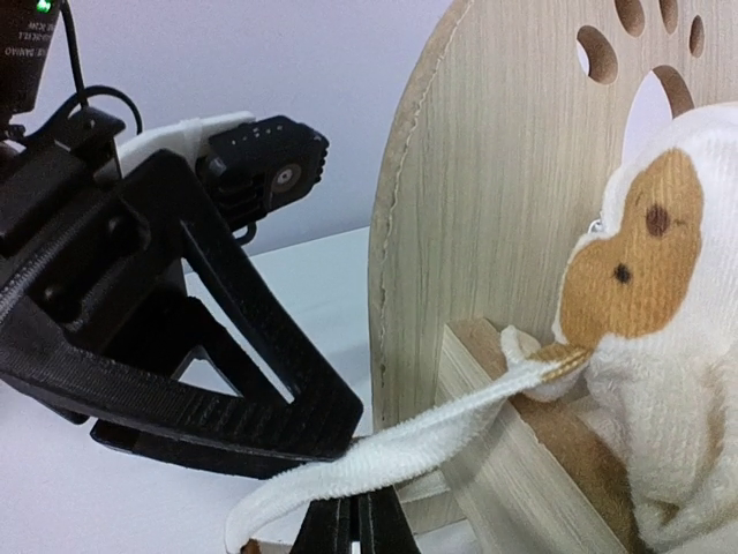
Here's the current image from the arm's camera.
Checking: how far is the spot at pixel column 452, row 232 from my camera right now?
A: 45 cm
B: 95 cm
C: 10 cm
D: 21 cm
Answer: C: 10 cm
What is the depth value of the spot at pixel column 190, row 352?
A: 27 cm
B: 7 cm
C: 13 cm
D: 3 cm
Answer: C: 13 cm
Compute the depth of the spot at pixel column 590, row 315 in camera coordinates.
A: 6 cm
B: 22 cm
C: 3 cm
D: 11 cm
Answer: A: 6 cm
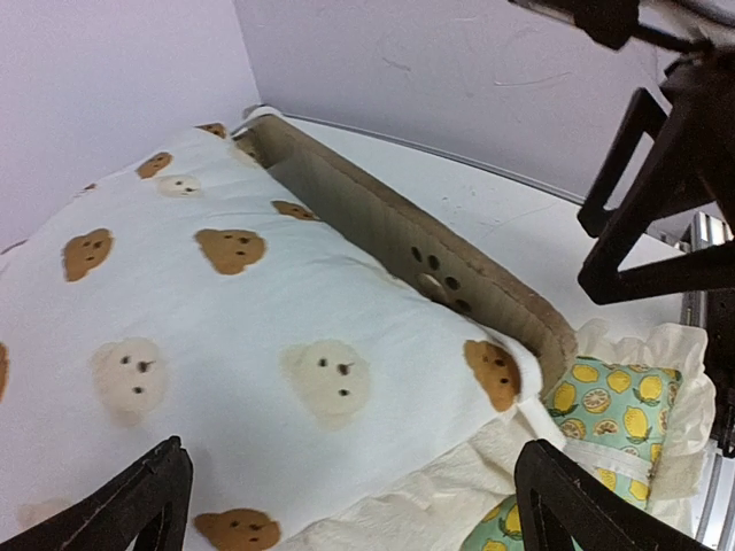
Checking: how far is the spot at pixel column 580, row 231 from my camera right now?
A: 82 cm
B: 41 cm
Answer: B: 41 cm
What is the depth value of the spot at pixel column 457, row 103?
A: 23 cm
B: 11 cm
C: 48 cm
D: 5 cm
Answer: C: 48 cm
Compute the depth of the spot at pixel column 315, row 304 in camera coordinates.
A: 65 cm
B: 34 cm
C: 18 cm
Answer: C: 18 cm
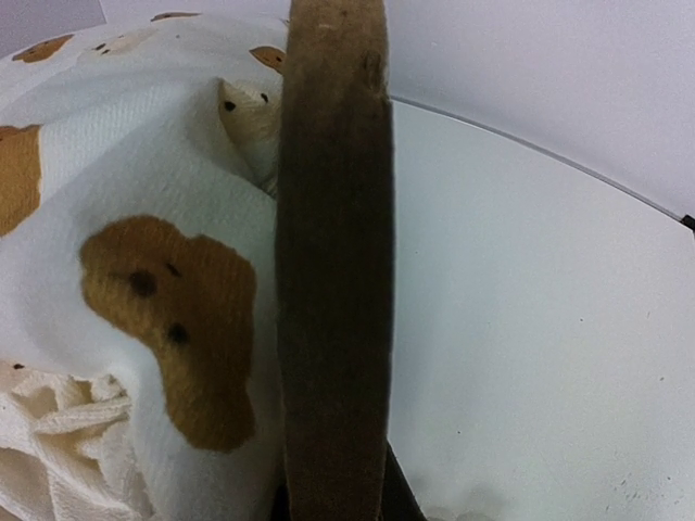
Checking: how far is the spot at pixel column 480, row 422 from my camera right now?
A: 30 cm
B: 16 cm
Answer: A: 30 cm
What is the depth value of the spot at pixel column 550, row 352?
A: 69 cm
B: 33 cm
C: 144 cm
Answer: B: 33 cm
Compute the depth of the spot at pixel column 617, row 21 in camera coordinates.
A: 54 cm
B: 28 cm
Answer: B: 28 cm
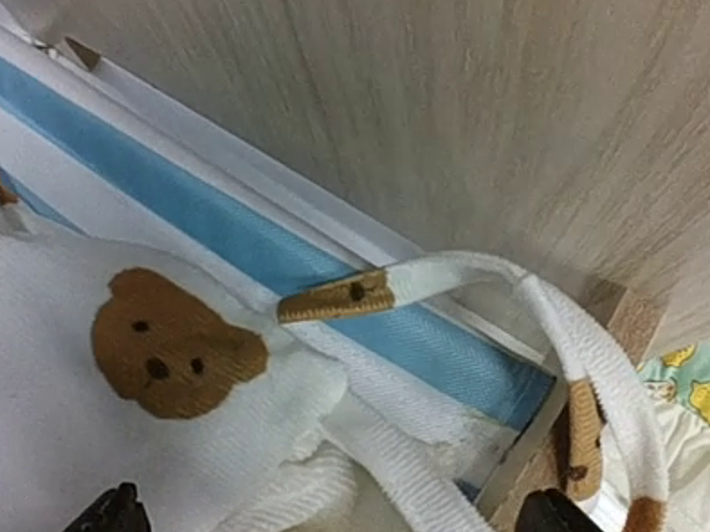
Checking: how far is the spot at pixel column 118, row 219 from my camera right now?
A: 19 cm
B: 10 cm
Answer: A: 19 cm
What is the depth value of the spot at pixel column 269, row 513?
A: 13 cm
B: 27 cm
C: 39 cm
D: 19 cm
Answer: A: 13 cm
Compute the depth of the spot at pixel column 597, row 300 in camera coordinates.
A: 6 cm
B: 3 cm
C: 9 cm
D: 16 cm
Answer: D: 16 cm
